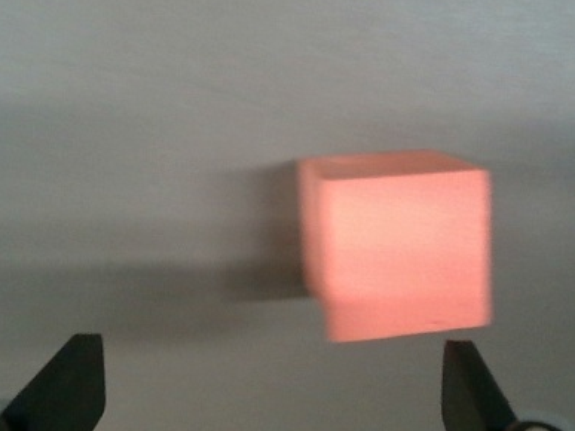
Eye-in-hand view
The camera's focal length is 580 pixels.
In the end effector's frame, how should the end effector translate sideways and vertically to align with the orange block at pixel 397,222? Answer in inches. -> The gripper should go 1.6 in to the right and 1.4 in up.
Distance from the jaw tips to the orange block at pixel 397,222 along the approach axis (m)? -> Roughly 0.036 m.
